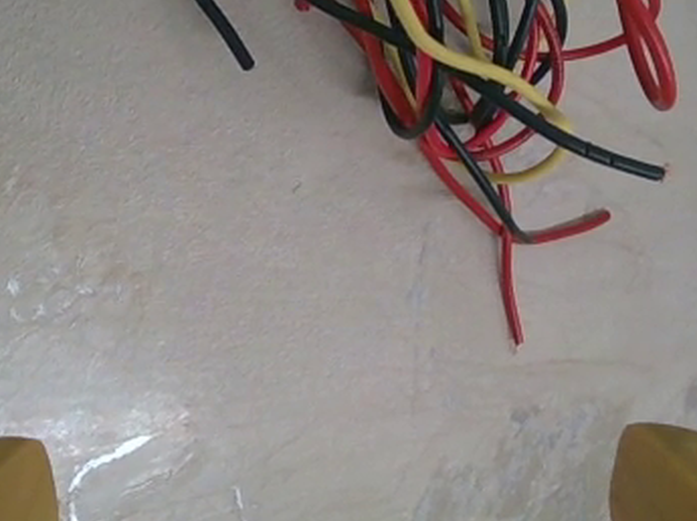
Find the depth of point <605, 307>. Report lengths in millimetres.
317

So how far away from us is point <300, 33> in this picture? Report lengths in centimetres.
19.3

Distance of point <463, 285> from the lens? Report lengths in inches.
10.1

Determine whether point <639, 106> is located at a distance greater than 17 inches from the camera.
no

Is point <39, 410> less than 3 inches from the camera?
no

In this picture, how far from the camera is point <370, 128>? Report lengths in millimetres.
216

